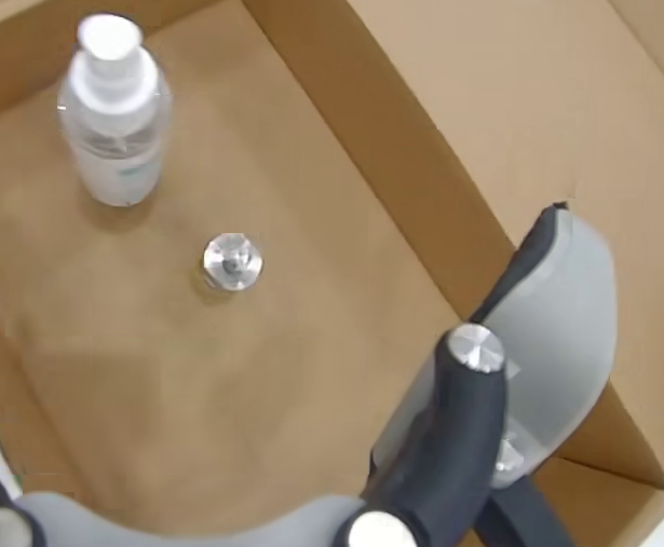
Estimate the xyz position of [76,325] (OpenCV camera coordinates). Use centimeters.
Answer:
(-12.1, 2.6, 23.3)

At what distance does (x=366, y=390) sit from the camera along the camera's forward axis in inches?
11.04

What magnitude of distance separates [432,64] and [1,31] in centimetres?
19.1

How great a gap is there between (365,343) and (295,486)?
3.02 inches

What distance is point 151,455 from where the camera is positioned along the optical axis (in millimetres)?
241

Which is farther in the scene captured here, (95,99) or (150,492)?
(150,492)

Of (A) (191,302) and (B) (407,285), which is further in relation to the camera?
(B) (407,285)

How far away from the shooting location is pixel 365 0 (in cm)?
22.7

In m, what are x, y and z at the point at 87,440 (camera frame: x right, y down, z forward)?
(-0.111, 0.078, 0.231)

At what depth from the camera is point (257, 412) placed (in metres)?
0.260

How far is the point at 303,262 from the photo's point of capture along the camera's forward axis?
27.4 cm

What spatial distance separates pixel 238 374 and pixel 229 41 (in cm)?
17.9

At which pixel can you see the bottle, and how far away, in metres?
(112,121), 0.145 metres

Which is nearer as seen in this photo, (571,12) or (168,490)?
(168,490)

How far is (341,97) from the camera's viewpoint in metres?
0.264

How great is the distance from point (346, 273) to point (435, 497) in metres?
0.208

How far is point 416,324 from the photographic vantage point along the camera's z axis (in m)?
0.292

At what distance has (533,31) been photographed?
288 millimetres
